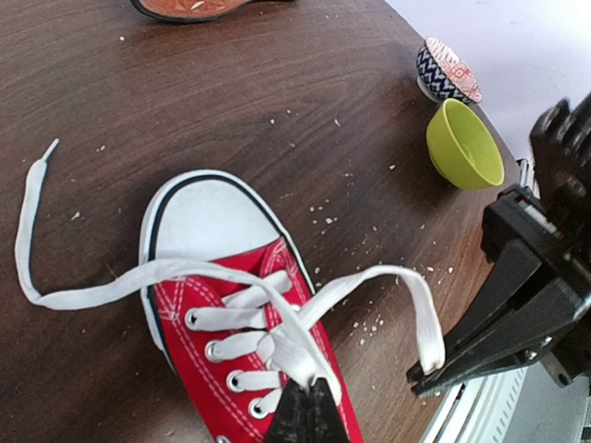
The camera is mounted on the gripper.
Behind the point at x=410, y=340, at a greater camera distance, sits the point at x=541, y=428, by 5.8 centimeters.
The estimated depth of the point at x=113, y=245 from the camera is 15.3 centimeters.
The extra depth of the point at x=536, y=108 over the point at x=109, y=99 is 29.2 centimeters.
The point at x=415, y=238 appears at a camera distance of 27.2 centimeters.
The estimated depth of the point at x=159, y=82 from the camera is 20.0 centimeters.
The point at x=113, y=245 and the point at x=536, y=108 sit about 70.1 centimeters from each other.
